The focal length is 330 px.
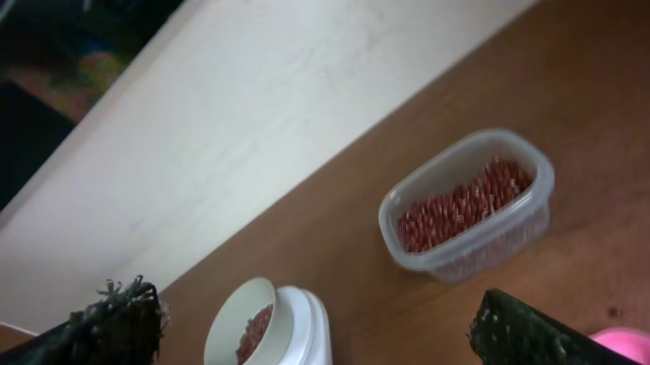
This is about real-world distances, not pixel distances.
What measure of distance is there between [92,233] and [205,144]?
14.24 inches

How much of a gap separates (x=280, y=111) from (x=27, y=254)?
694 millimetres

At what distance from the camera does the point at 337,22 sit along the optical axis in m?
0.570

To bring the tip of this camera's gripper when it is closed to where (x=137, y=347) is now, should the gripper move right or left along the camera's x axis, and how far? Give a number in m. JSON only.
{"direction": "left", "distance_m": 0.047}

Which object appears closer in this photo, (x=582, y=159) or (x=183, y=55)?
(x=582, y=159)

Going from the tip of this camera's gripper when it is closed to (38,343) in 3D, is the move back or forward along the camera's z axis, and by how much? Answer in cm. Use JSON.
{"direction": "back", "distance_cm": 3.5}

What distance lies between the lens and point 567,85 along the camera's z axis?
1.340 feet

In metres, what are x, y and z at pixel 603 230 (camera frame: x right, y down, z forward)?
(0.241, 0.042, 0.279)

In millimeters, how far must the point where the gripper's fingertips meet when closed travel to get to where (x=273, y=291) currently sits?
312

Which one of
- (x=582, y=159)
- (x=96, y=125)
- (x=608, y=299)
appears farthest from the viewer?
(x=96, y=125)

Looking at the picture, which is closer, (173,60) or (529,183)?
(529,183)

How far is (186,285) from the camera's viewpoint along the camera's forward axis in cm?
77.7

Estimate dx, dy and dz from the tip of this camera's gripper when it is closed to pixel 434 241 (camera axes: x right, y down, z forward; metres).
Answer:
(0.113, 0.026, 0.239)

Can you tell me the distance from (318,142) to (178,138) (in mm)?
280

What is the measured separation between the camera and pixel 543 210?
290mm

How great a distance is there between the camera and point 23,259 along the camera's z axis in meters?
0.769

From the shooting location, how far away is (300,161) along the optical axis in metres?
0.704

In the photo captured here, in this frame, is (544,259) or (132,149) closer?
(544,259)

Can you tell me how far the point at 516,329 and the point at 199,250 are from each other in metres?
0.817

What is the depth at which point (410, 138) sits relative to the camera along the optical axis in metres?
0.560

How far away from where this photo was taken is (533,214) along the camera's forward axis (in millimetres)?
280

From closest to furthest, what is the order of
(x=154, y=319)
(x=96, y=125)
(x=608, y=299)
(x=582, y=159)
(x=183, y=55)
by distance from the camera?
(x=154, y=319)
(x=608, y=299)
(x=582, y=159)
(x=183, y=55)
(x=96, y=125)

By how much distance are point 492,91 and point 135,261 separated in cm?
84.7

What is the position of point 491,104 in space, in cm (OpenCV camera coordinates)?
(24.7, -11.3, 48.0)

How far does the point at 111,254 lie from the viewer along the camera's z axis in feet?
2.586

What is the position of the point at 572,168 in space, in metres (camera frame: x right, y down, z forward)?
(0.256, -0.014, 0.334)

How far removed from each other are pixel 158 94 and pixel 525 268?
24.59 inches
